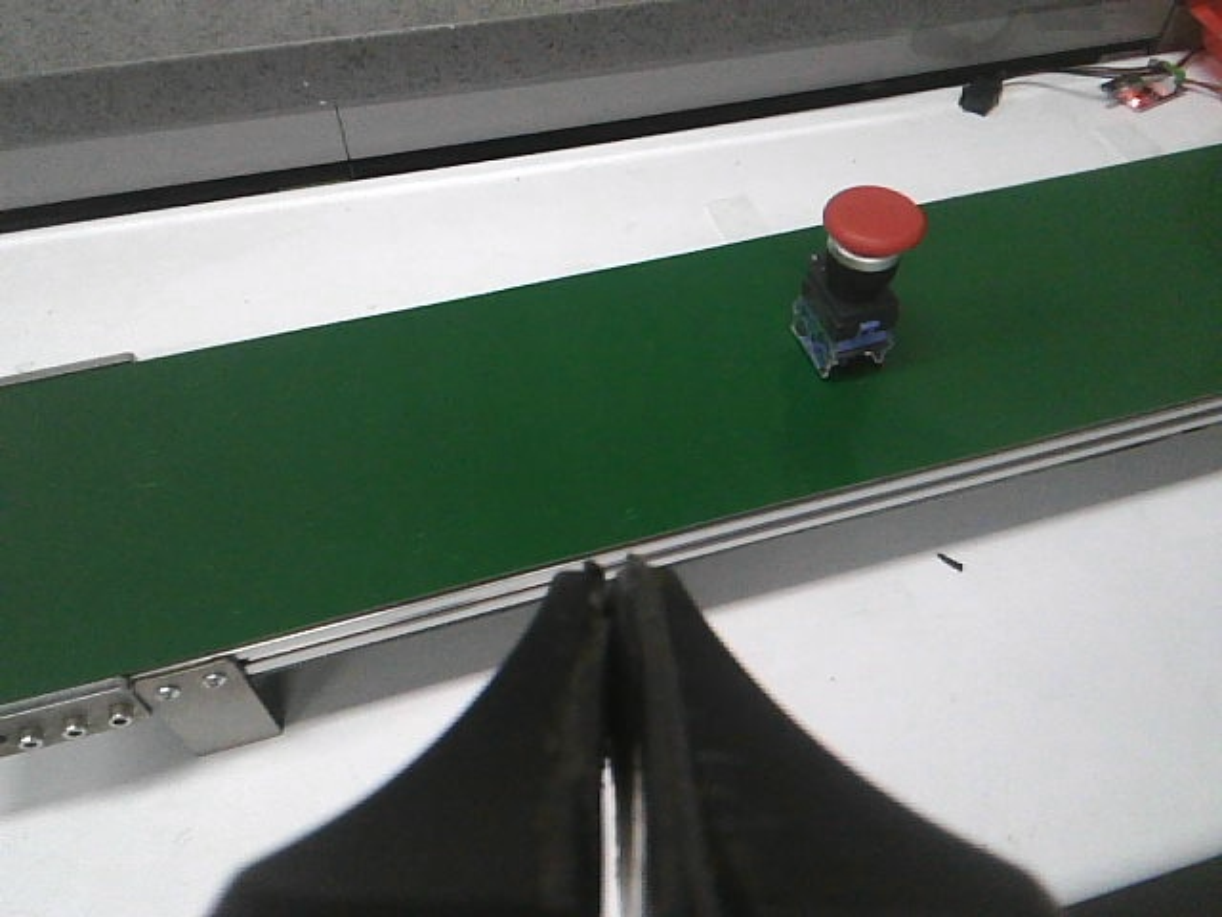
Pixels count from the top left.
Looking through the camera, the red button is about 34.8 cm away.
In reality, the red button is 3.7 cm wide.
